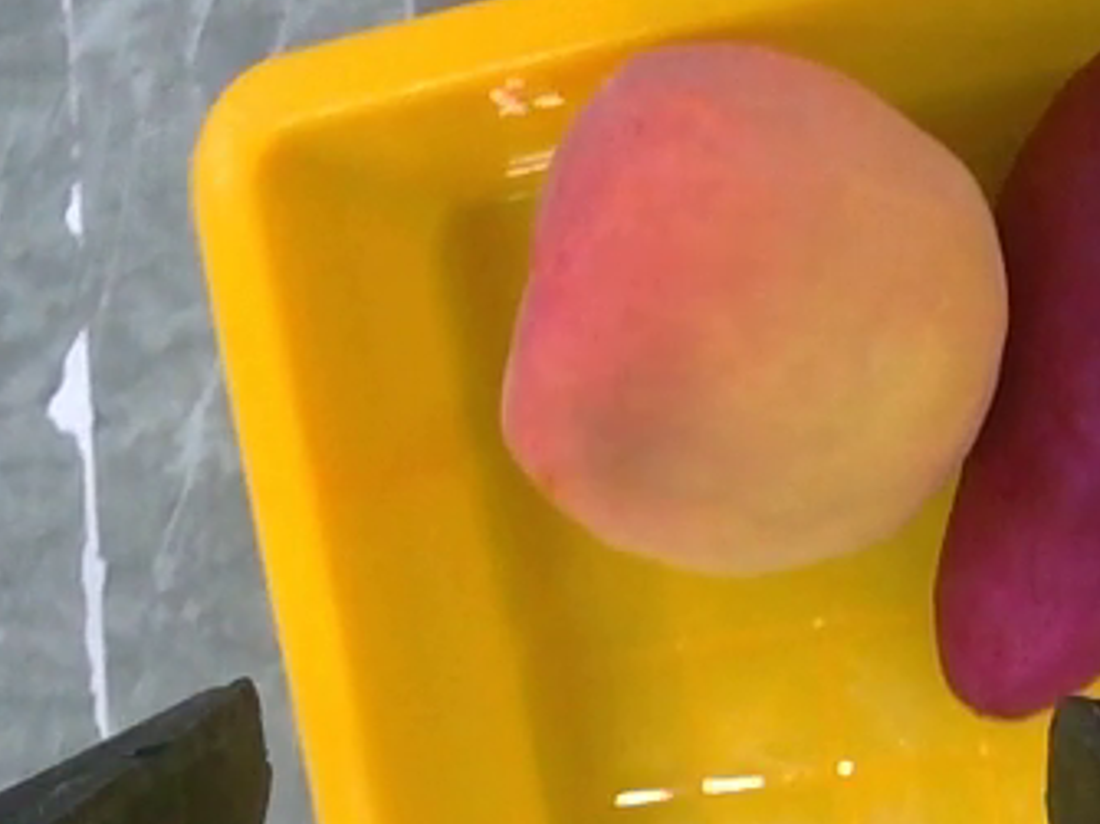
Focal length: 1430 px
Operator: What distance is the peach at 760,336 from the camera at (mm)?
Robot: 179 mm.
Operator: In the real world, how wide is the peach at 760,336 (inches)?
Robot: 2.5 in.
